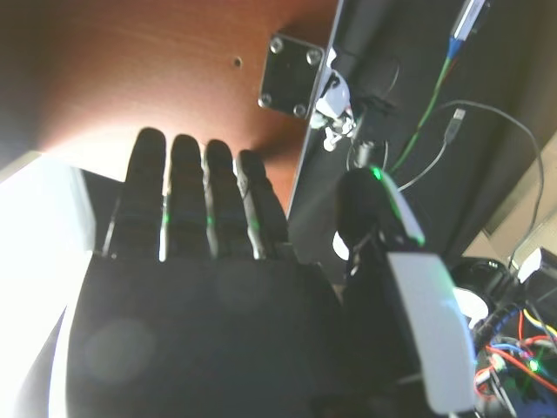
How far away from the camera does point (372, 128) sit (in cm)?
46.6

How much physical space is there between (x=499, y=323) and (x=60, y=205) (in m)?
0.685

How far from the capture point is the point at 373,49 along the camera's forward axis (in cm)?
78.2

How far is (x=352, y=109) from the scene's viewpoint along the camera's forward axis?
446 mm

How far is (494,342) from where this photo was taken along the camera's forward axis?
0.295 meters

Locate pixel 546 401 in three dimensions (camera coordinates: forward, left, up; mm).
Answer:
(261, -275, -181)

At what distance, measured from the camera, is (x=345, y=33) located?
758mm

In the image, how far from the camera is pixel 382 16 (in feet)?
2.407

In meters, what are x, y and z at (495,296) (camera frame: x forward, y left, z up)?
(0.404, -0.327, -0.109)

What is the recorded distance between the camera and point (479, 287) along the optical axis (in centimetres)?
41.6

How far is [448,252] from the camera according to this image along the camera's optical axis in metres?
1.342

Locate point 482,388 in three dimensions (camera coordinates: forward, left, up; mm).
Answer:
(281, -217, -176)

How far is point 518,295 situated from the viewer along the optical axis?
1.274ft
